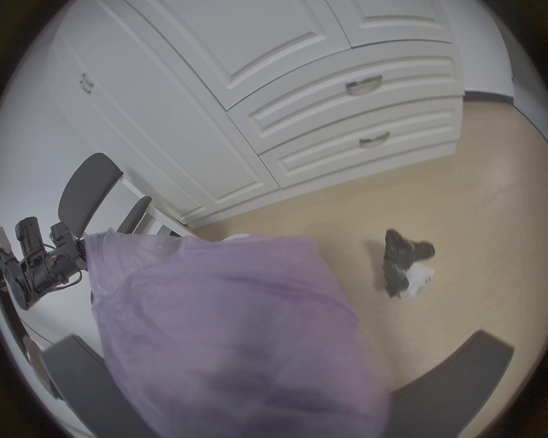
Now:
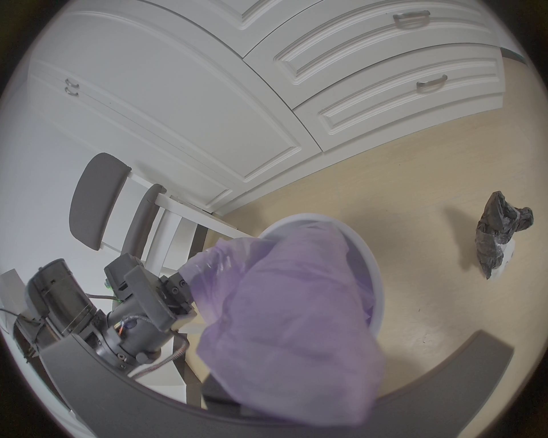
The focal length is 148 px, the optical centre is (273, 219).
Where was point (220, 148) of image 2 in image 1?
[200, 173]
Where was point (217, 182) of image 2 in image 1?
[194, 199]
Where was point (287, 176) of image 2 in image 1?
[252, 203]
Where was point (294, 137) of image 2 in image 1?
[258, 175]
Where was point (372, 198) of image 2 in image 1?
[312, 229]
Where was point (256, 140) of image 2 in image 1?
[229, 172]
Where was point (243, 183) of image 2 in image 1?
[215, 204]
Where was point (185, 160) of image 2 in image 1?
[170, 176]
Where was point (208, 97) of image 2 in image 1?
[197, 134]
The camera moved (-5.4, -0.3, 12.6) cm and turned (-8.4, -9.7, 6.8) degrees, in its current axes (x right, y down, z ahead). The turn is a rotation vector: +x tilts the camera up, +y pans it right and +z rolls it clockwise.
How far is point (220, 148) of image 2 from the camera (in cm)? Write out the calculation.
In image 1: (200, 173)
Lens distortion: too large to triangulate
Depth by eye ≈ 48.7 cm
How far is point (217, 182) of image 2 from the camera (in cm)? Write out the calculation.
In image 1: (194, 199)
Lens distortion: too large to triangulate
Depth by eye ≈ 66.7 cm
